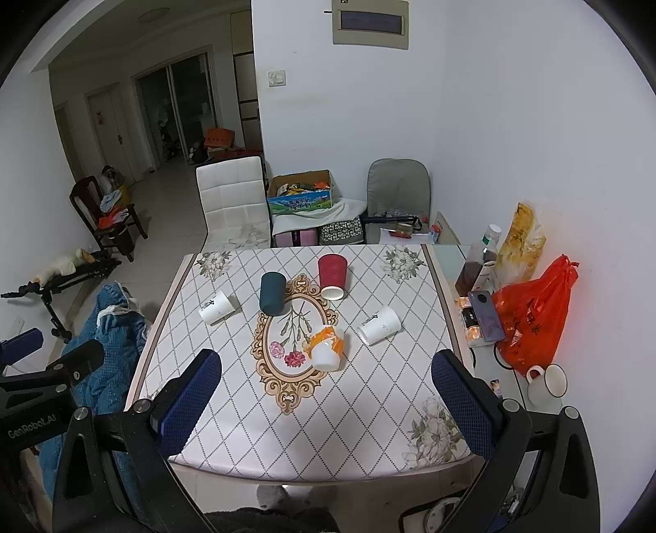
What's the z-distance of pixel (145, 373) from the camera (cm)? Answer in JSON.
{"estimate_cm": 53.4}

Checking: how far is pixel (357, 317) from my camera right now (cm)? Answer in JSON.
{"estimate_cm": 66.8}

I'm trying to figure out if pixel (322, 208) or pixel (144, 402) is closer to the camera. Which? Answer in JSON.
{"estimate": "pixel (144, 402)"}

I want to know how far pixel (175, 219) is from the camera. [cm] Answer in JSON.
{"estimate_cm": 243.2}

Estimate depth: pixel (388, 329). [cm] Answer in JSON.
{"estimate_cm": 58.5}

distance camera pixel (421, 191)
[cm] Answer in JSON.
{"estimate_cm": 140.2}

Between pixel (388, 329) and pixel (322, 208), what's the distance (cm)? Answer in JSON.
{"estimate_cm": 91.5}

